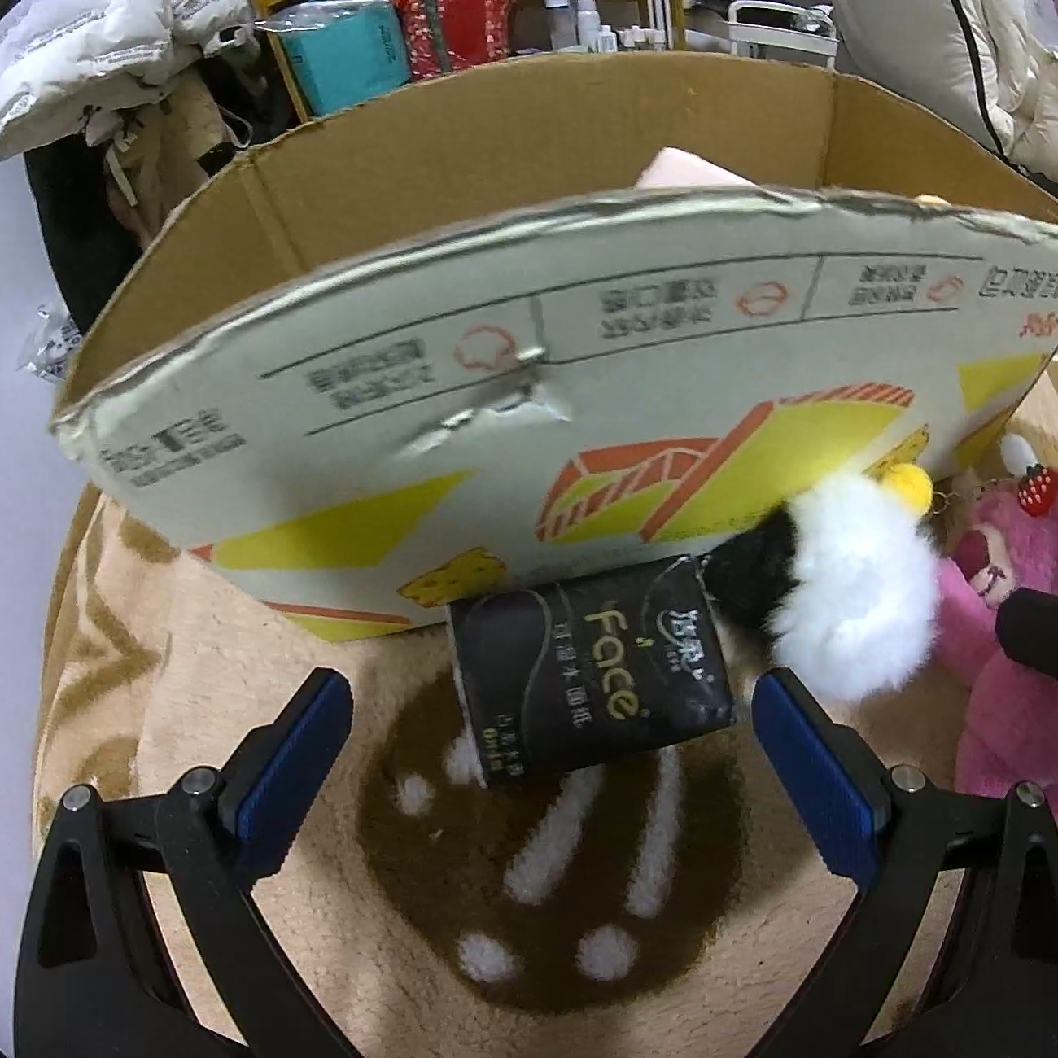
Q1. Sliding the black plastic-wrapped tissue pack away from the yellow pompom? Push it left or right, as the camera sees it?
A1. left

Q2. Which side of the frame, left or right, would you cut away to lose the yellow pompom while keeping the black plastic-wrapped tissue pack?
A2. right

